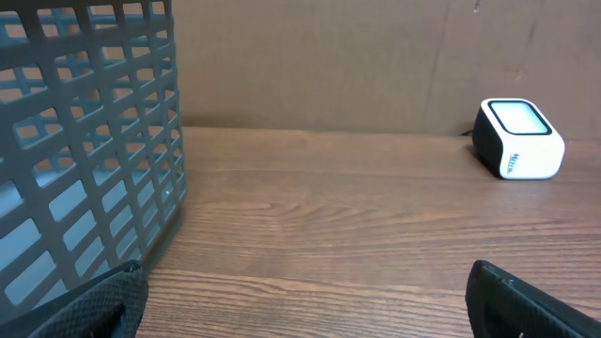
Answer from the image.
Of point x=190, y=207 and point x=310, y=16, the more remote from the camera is point x=310, y=16.
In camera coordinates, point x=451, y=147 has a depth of 22 inches.
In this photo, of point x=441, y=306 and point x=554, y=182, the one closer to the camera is point x=441, y=306.
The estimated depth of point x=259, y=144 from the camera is 23 inches.
